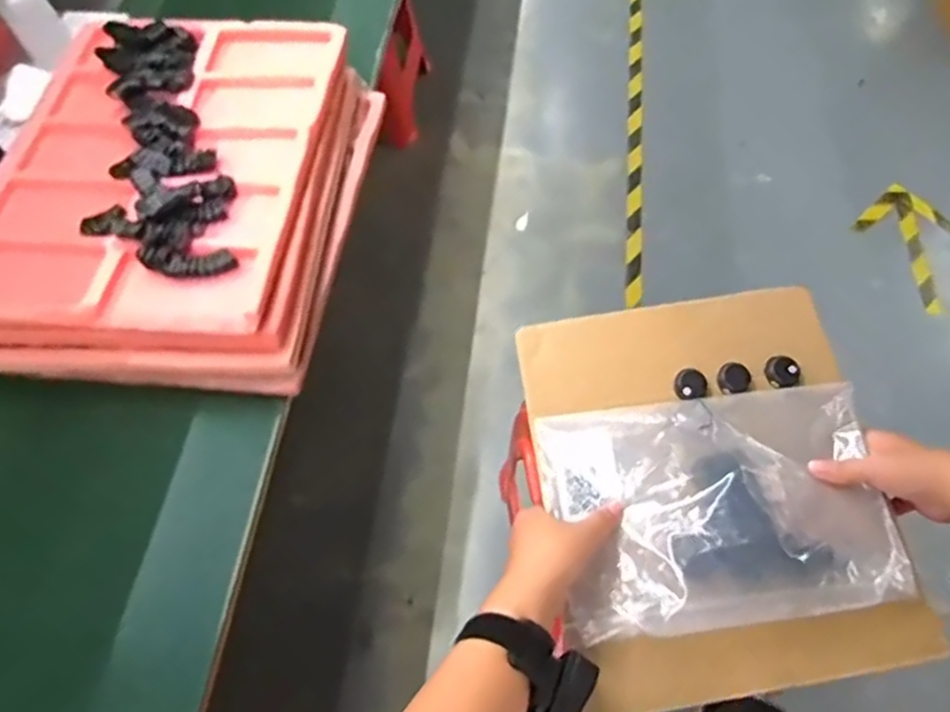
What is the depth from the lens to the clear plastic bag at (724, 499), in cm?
59.6
